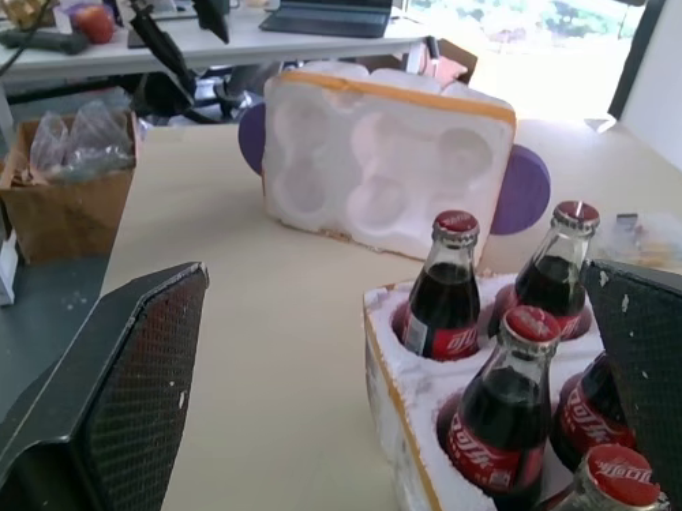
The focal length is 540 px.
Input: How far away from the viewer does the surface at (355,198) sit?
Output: Around 22.9 inches.
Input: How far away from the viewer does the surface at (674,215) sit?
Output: Around 27.3 inches.
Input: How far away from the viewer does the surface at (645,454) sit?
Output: Around 3.4 inches.
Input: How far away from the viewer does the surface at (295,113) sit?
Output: Around 21.8 inches.
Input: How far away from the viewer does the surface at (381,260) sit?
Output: Around 23.8 inches.
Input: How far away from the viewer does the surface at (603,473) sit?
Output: Around 8.0 inches.
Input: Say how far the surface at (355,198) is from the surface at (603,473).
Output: Around 16.2 inches.
